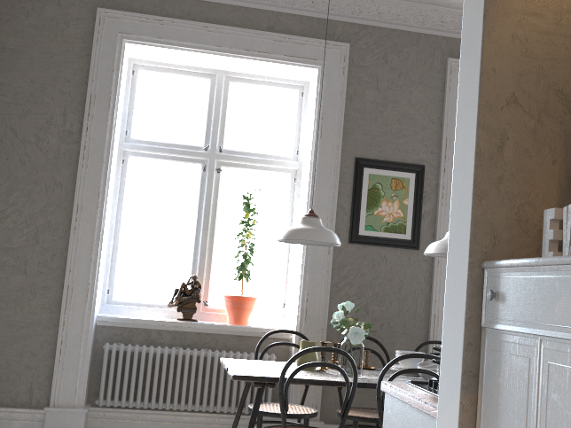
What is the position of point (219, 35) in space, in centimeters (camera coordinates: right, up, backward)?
(-46, 125, -550)

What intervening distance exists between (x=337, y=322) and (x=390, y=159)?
65.1 inches

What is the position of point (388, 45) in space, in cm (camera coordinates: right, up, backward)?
(76, 123, -570)

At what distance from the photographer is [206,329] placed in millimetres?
5509

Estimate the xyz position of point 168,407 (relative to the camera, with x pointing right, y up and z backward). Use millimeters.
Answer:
(-791, -1306, -5377)

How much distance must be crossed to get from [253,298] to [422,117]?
5.88 feet

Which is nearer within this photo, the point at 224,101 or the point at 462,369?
the point at 462,369

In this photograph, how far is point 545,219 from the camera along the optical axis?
78.8 inches

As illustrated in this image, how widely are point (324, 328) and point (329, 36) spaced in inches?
81.9

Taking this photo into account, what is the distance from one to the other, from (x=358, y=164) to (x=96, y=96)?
73.1 inches

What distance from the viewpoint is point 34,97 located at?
5315mm

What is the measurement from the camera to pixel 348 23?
5668 millimetres

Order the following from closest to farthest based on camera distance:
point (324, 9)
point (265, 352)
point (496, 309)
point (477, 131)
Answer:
point (496, 309), point (477, 131), point (265, 352), point (324, 9)

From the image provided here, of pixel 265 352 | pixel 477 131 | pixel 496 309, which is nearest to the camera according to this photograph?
pixel 496 309

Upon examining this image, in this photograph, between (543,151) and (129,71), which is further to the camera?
(129,71)

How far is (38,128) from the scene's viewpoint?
5303 mm

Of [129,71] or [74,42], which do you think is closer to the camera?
[74,42]

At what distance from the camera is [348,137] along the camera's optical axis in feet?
18.4

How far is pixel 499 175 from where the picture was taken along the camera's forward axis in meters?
2.15

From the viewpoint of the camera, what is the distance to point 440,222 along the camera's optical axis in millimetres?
5609

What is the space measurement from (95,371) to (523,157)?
4.00 meters

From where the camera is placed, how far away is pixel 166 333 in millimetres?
5514

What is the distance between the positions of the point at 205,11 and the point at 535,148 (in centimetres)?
379
